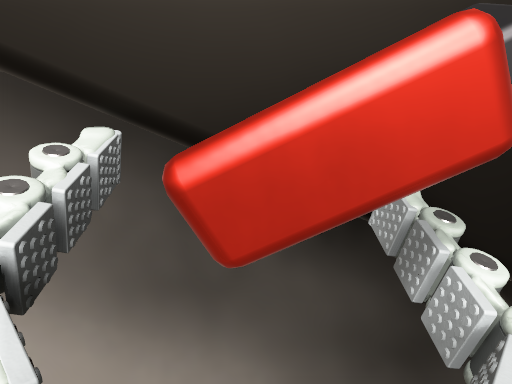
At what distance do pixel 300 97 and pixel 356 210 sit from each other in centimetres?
3.1

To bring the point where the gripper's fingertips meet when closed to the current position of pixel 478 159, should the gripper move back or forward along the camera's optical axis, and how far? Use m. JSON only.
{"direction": "back", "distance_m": 0.063}

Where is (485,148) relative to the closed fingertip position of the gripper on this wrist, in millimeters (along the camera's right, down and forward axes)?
(53, -7, -65)

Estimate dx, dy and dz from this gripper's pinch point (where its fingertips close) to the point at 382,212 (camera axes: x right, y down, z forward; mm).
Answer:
(52, 11, 3)

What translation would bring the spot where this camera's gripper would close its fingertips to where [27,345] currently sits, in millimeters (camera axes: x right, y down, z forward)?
(-189, 130, 164)

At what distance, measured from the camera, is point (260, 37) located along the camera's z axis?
13.0cm

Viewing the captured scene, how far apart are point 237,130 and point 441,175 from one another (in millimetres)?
49

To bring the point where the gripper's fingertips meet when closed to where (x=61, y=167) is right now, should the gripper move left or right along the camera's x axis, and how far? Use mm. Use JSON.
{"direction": "left", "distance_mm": 56}

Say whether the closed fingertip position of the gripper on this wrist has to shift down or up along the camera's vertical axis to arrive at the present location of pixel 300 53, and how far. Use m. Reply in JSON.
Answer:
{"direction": "up", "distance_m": 0.046}

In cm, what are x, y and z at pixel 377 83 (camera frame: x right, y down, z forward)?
(2.5, -2.2, 7.8)

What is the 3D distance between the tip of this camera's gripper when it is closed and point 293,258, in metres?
0.479

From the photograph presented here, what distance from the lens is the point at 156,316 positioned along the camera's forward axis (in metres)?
0.396

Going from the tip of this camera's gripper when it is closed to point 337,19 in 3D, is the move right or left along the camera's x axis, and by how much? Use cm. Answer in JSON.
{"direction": "right", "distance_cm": 2.8}

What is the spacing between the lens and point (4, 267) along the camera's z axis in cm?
8.3

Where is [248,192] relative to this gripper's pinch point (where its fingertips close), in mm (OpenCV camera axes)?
(-1, 3, -62)

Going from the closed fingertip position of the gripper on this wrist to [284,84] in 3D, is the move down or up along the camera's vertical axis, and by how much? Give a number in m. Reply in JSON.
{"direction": "up", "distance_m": 0.037}

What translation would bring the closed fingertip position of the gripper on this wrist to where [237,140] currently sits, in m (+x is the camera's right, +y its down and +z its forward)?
(-0.003, -0.009, -0.065)

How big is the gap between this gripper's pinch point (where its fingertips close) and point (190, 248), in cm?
38.5

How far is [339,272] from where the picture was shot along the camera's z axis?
639mm

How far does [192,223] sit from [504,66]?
0.077 metres
